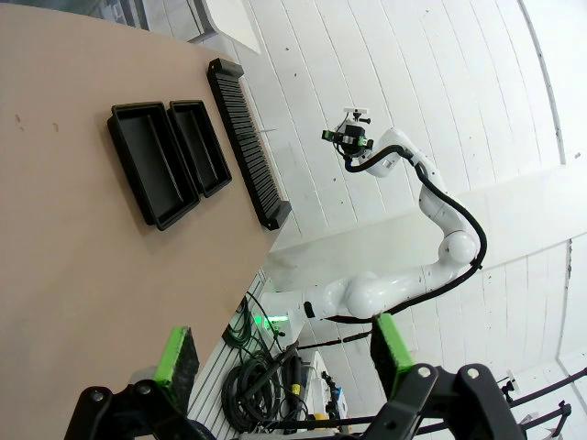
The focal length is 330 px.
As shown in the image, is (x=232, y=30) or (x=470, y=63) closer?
(x=232, y=30)

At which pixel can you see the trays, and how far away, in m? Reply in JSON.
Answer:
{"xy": [150, 165], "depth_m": 0.486}

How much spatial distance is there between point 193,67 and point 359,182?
1.478 m

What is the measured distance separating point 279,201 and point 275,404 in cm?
64.2

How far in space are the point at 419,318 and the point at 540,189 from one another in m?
1.308

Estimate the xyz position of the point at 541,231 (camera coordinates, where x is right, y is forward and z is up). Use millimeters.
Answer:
(1743, 1871, -48)

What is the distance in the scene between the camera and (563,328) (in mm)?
2136

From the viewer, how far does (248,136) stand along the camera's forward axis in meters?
0.893

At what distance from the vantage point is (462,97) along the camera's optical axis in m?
1.747

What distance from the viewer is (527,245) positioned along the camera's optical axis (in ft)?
6.297

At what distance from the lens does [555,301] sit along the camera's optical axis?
208.8cm

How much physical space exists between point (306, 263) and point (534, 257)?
1.717 meters

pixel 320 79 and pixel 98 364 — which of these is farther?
pixel 320 79

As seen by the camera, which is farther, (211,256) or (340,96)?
(340,96)

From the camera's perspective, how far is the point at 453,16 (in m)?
1.581

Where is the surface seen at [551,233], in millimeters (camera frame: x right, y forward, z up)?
(1842, 1858, -62)

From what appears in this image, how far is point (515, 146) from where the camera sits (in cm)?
178.3

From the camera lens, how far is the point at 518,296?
2133 mm
